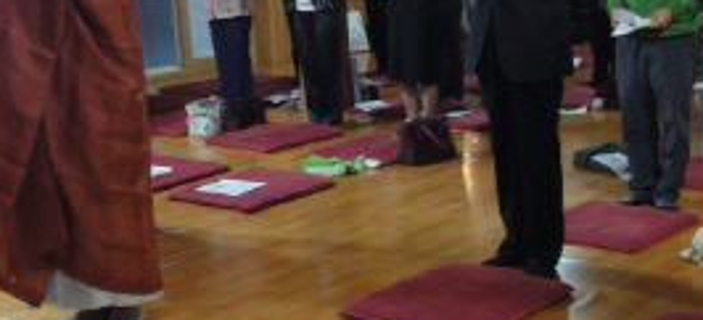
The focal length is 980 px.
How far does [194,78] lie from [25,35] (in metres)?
5.87

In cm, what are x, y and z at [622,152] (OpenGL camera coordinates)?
(135, 4, -479)

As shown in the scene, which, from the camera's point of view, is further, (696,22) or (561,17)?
(696,22)

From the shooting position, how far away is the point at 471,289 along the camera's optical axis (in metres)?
3.20

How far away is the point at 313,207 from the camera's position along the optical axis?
14.7 feet

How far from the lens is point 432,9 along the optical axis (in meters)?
5.49

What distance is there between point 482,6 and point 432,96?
2625 millimetres

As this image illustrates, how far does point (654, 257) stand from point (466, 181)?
143 centimetres

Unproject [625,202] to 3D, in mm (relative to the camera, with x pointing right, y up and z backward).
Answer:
(1180, -186, -4146)

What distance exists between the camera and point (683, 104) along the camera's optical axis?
3925 millimetres

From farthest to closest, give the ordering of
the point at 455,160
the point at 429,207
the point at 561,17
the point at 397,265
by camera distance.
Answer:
the point at 455,160 > the point at 429,207 > the point at 397,265 > the point at 561,17

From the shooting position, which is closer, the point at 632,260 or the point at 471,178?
the point at 632,260

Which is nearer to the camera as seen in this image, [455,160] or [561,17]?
[561,17]

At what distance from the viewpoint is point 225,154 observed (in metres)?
5.66

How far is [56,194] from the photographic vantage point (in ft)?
9.36

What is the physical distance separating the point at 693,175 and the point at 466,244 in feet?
4.57

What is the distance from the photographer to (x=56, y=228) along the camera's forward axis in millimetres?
2872

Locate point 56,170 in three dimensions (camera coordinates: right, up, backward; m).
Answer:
(-0.78, -0.03, -2.83)

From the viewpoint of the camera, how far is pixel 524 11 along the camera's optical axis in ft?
9.76

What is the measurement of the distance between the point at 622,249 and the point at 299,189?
1677mm

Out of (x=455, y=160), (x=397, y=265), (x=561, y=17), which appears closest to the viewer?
(x=561, y=17)

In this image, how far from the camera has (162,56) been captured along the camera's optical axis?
8.81 metres

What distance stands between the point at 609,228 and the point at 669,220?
27cm
